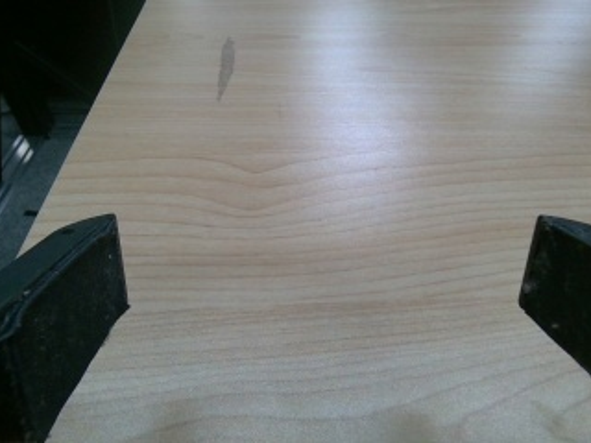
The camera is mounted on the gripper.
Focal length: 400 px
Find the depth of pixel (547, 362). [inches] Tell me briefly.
Along the camera's viewing axis, pixel (547, 362) is 5.6 inches out.
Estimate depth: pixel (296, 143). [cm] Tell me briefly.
Pixel (296, 143) appears at a camera distance of 22.9 centimetres.
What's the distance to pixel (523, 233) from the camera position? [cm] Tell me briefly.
Pixel (523, 233) lies at roughly 18.6 centimetres from the camera.
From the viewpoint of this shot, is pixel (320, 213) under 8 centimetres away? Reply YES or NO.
NO
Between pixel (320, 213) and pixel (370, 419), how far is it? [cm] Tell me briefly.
Going straight from pixel (370, 419) to pixel (320, 213) covers 9.3 centimetres.
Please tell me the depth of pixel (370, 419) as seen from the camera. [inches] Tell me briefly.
The depth of pixel (370, 419) is 5.0 inches.
